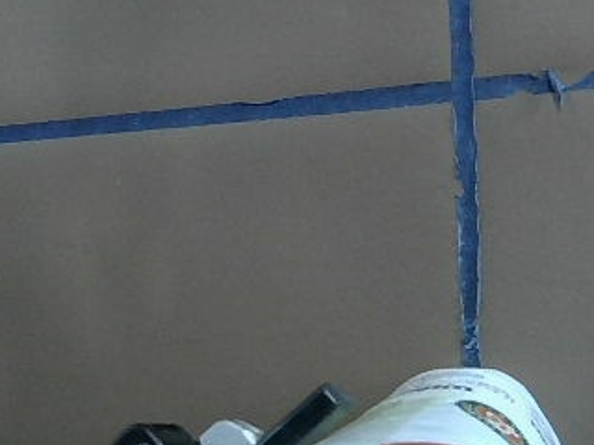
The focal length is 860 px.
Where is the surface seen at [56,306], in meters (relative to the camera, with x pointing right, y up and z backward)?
(-0.130, -0.046, -0.454)

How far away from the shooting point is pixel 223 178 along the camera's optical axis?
426mm

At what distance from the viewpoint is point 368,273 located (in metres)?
0.400

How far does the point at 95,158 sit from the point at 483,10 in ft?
0.683

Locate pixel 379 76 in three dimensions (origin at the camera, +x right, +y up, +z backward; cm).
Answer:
(3.8, 6.8, -40.3)

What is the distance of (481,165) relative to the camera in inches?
15.22

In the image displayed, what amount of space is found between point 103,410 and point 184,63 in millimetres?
185

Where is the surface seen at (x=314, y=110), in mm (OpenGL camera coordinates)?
(8, 54, -413)

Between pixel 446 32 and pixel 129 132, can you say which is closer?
pixel 446 32

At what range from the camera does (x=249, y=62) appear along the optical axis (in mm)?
425

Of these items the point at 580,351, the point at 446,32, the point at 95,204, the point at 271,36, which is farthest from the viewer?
the point at 95,204

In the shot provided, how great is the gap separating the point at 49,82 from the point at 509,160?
0.246 meters

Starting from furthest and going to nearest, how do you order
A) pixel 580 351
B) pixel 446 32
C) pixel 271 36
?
pixel 271 36 > pixel 446 32 > pixel 580 351

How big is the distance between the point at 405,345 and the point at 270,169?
10.6 centimetres

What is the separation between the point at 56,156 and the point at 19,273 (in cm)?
6.8

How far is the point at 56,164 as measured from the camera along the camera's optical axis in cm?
45.8

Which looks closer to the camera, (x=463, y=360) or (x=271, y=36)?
(x=463, y=360)

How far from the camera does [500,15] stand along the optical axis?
38.7 cm

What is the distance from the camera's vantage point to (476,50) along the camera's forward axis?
0.390m

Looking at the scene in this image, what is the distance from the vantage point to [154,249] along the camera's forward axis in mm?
437

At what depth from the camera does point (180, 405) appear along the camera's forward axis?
0.428 m

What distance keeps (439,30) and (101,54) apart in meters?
0.178

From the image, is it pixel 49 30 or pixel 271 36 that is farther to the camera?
pixel 49 30
